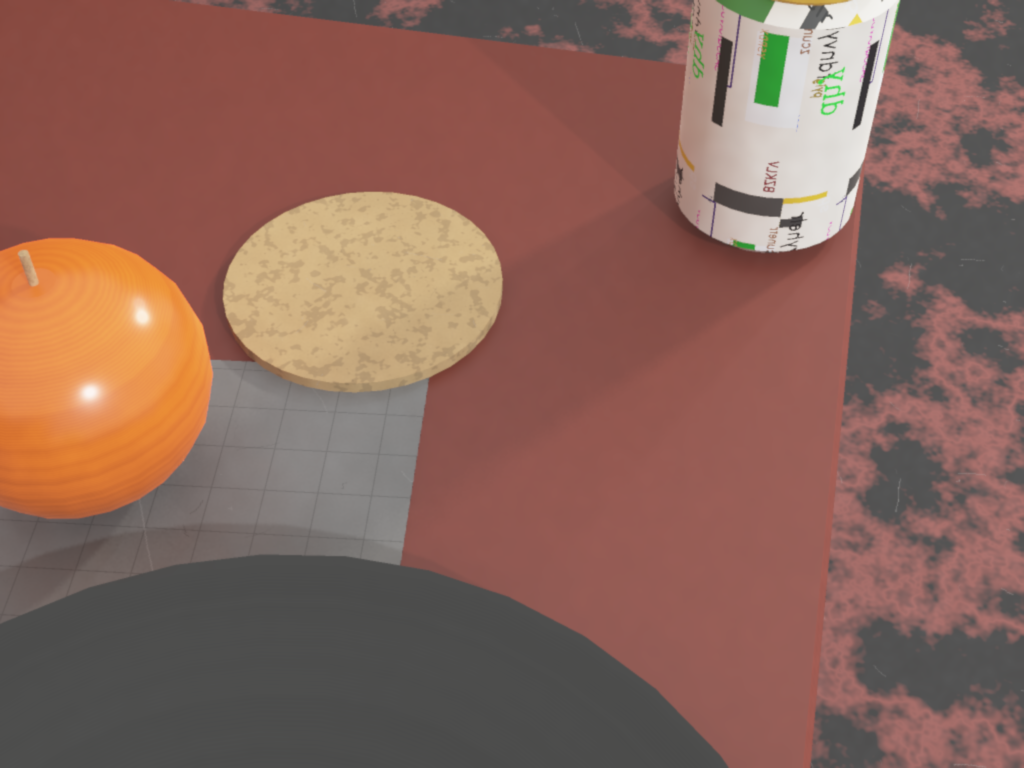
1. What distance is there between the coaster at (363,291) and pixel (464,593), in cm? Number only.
13.6
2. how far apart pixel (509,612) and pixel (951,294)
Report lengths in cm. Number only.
118.7
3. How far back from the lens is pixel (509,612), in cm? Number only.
34.2
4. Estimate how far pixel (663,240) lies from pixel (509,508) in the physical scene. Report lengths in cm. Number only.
12.5
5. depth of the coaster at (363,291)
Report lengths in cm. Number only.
44.7
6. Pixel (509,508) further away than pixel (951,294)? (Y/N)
N
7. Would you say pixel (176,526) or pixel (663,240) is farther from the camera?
pixel (663,240)
